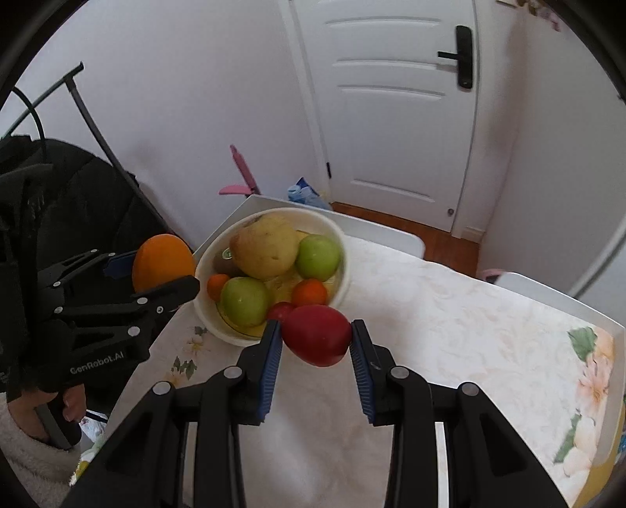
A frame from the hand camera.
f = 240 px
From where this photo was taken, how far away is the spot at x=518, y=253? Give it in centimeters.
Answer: 52.7 centimeters
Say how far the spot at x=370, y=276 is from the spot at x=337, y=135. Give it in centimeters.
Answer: 107.8 centimeters
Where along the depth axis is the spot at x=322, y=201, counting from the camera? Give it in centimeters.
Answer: 97.1 centimeters
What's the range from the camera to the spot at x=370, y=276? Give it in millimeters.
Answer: 280 millimeters
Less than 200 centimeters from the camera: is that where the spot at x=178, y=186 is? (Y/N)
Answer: Y
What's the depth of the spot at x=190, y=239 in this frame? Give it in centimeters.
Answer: 78.6 centimeters
